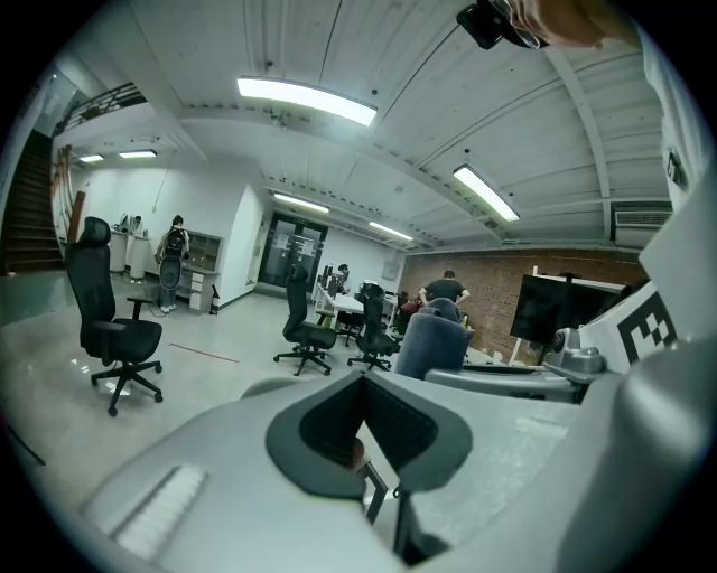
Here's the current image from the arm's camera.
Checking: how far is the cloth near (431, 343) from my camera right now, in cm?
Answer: 13.5
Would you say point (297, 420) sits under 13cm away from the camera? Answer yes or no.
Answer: Yes.
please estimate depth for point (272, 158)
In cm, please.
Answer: 233.0
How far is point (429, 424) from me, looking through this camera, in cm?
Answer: 6.3
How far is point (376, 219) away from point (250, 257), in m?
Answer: 3.290
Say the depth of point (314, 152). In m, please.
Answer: 2.116
